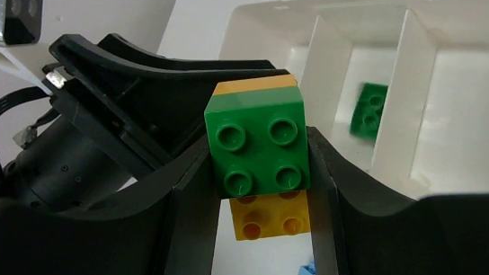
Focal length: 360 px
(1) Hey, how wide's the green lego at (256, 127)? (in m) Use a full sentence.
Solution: In reality, the green lego at (256, 127) is 0.032 m wide.
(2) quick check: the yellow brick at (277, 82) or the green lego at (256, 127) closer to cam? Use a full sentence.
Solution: Of the two, the yellow brick at (277, 82) and the green lego at (256, 127), the one nearest the camera is the green lego.
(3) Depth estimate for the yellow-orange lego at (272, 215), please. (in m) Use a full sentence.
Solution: From the lens, the yellow-orange lego at (272, 215) is about 0.139 m away.
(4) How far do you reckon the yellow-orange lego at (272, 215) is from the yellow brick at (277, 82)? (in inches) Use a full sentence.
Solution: A straight line from the yellow-orange lego at (272, 215) to the yellow brick at (277, 82) would be 2.1 in long.
